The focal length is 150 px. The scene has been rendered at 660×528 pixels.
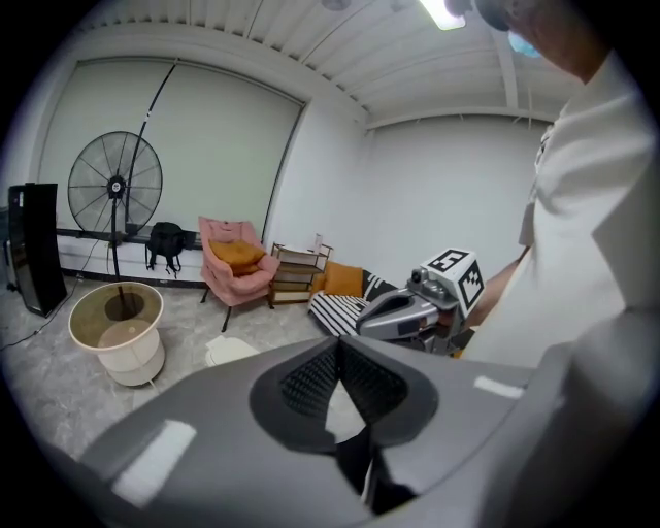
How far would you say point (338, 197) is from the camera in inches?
85.06

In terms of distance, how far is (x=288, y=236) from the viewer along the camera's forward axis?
1947 millimetres

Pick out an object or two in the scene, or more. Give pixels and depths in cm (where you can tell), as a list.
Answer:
- floor fan (114, 188)
- pink armchair (243, 290): 121.3 cm

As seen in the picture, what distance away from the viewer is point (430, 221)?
1440mm

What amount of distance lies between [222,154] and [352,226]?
1.959 meters

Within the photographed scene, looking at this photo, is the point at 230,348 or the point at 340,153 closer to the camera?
the point at 230,348

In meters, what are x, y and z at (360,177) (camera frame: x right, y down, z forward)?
(0.439, -1.276, 2.175)

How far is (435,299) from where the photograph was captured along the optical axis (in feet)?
0.610

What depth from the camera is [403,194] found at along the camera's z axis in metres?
1.678

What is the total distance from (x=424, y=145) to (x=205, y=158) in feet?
8.442

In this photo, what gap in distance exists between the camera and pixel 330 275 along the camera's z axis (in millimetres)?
1644

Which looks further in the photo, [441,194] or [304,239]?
[304,239]

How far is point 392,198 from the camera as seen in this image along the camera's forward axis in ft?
5.876

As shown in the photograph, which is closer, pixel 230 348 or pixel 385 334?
pixel 385 334

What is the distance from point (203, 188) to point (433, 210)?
2.569 meters

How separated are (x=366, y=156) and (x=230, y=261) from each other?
7.640 feet

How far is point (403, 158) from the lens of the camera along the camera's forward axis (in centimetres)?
167.1

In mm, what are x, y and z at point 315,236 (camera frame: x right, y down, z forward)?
(-228, -350, 2136)
